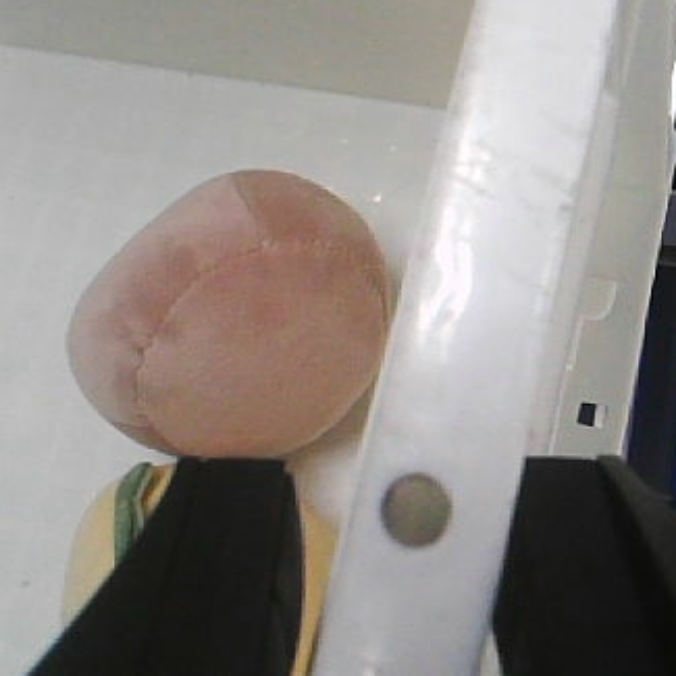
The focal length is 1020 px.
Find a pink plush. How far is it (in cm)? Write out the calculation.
Position in the image: (242, 333)
Edge pixels: (130, 435), (355, 210)
Span in the image = √((355 - 130)² + (435 - 210)²) = 318 px
Actual span ≈ 9.2 cm
Distance = focal length × actual span / span in the image = 1020 × 9.2 / 318 = 29.5 cm
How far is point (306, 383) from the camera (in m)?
0.285
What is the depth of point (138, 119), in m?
0.378
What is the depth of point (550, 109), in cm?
10.1
